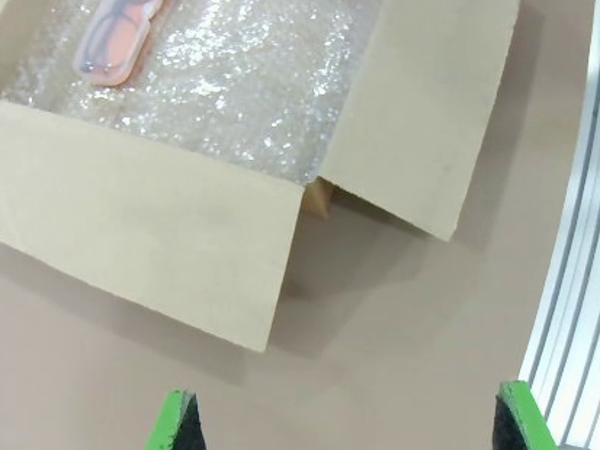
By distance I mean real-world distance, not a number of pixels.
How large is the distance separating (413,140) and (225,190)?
0.441ft

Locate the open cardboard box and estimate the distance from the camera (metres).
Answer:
[125, 237], 0.345 metres

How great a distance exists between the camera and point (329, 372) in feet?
1.336

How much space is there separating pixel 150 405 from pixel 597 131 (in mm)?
567

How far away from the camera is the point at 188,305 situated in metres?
0.323

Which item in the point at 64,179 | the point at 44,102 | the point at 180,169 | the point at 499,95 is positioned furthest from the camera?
the point at 44,102

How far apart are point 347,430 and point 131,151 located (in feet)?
0.873

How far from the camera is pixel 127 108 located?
47.3 centimetres

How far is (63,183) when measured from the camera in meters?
0.370

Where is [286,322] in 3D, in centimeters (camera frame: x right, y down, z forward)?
(-1.1, 7.9, 42.0)

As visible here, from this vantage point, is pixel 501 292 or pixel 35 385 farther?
pixel 35 385

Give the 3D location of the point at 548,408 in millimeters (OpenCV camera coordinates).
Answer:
(266, 197, 499)

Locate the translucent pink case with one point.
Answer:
(128,9)

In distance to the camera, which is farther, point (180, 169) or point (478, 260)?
point (478, 260)

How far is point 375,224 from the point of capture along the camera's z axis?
0.424 m

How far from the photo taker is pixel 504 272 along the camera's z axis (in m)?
0.399

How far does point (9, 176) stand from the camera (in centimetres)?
39.7

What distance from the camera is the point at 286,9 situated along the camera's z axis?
465 millimetres

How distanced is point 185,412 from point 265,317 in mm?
175
